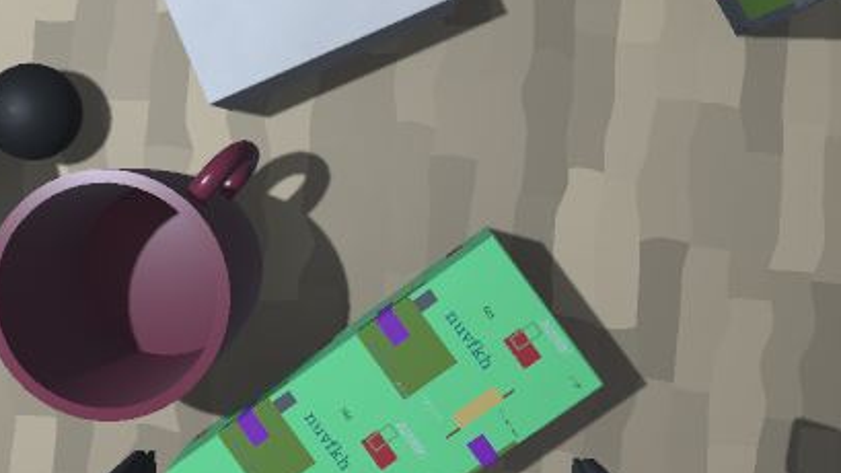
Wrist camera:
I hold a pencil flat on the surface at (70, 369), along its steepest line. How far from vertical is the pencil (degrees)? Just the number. 1
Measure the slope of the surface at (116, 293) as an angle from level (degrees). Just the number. 0
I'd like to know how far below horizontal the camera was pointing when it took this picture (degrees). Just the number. 85
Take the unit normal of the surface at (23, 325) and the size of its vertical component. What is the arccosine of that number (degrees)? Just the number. 90
